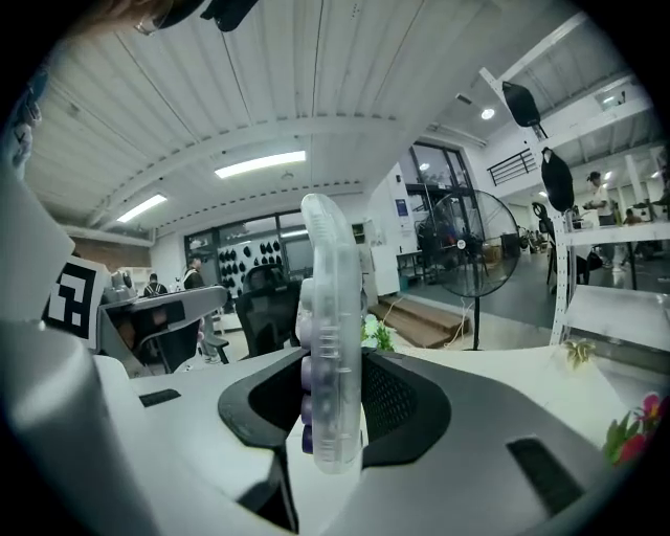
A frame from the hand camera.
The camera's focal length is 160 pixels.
please estimate depth for the spot at column 285, row 302 Answer: 0.97 meters
please estimate depth for the spot at column 458, row 316 Answer: 1.54 meters
please estimate depth for the spot at column 313, row 144 Answer: 1.94 meters
please estimate depth for the spot at column 362, row 235 Answer: 3.14 meters
please estimate depth for the spot at column 392, row 201 Answer: 3.61 meters
